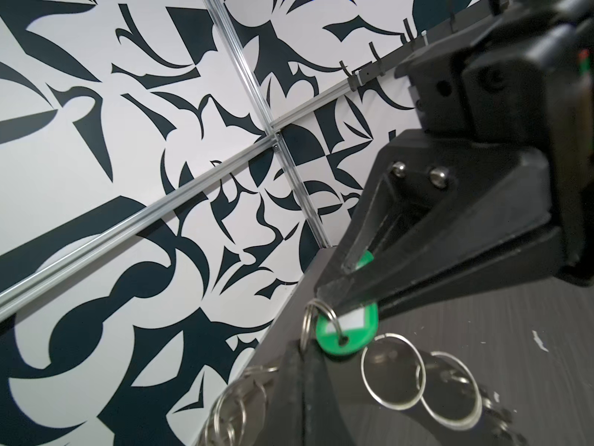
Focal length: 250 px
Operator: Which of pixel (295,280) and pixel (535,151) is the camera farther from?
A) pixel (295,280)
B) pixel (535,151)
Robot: A
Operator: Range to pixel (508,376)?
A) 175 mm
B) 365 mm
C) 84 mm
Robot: B
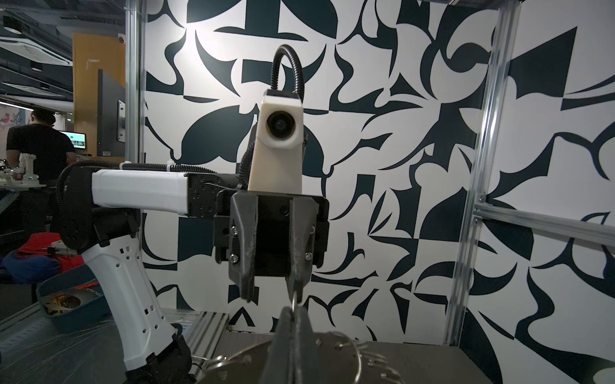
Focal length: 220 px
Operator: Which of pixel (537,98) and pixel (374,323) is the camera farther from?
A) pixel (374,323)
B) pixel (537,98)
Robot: A
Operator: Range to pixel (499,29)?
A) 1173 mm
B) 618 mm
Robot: B
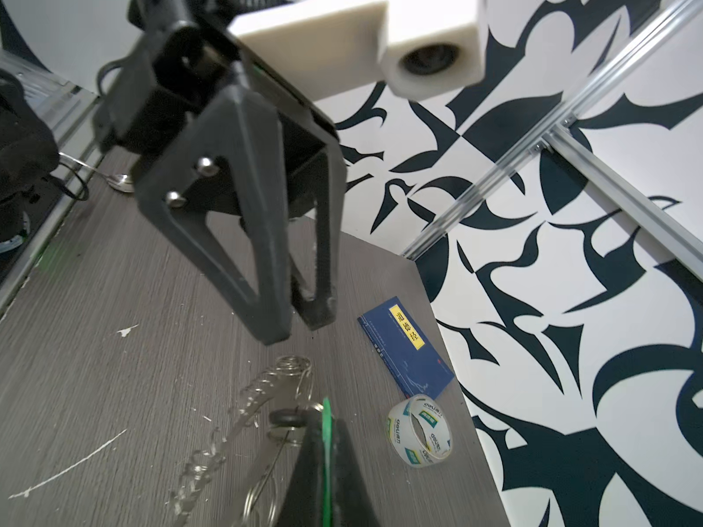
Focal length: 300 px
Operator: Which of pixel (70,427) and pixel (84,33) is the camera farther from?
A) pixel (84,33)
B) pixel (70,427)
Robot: A
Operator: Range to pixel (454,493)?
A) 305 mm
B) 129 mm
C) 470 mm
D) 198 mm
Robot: C
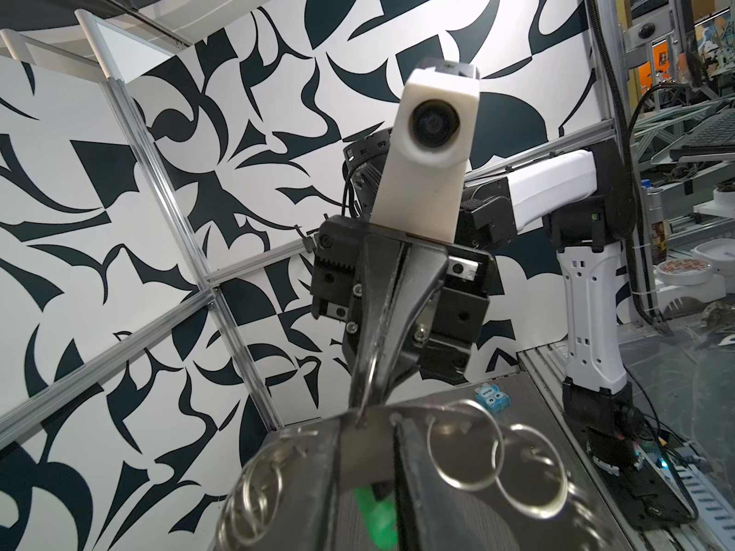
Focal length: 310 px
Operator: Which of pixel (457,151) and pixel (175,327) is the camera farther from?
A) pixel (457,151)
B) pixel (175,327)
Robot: B
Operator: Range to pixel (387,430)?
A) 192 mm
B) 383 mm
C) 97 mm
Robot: C
